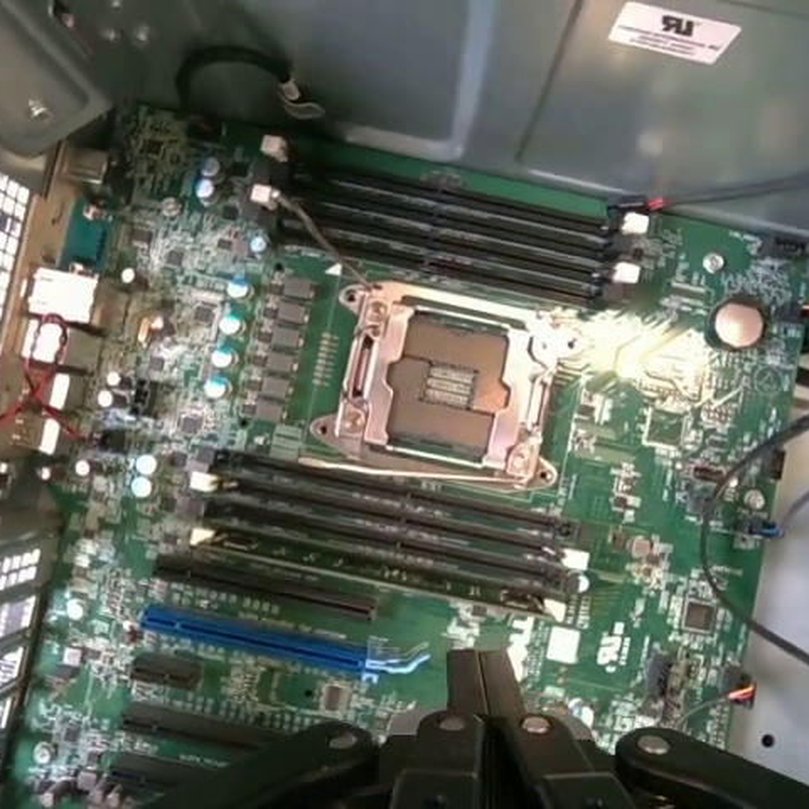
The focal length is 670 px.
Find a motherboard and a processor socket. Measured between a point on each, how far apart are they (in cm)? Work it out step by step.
Motherboard: at (410, 412), depth ≈ 27.2 cm
Processor socket: at (450, 371), depth ≈ 27.4 cm
Difference across the image ≈ 2.4 cm
Depth difference = 27.4 − 27.2 = 0.2 cm
Total distance = √(difference across the image² + depth difference²) = √(2.4² + 0.2²) = 2.4 cm
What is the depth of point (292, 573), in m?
0.27
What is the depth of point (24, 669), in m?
0.26
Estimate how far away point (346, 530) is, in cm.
26.7
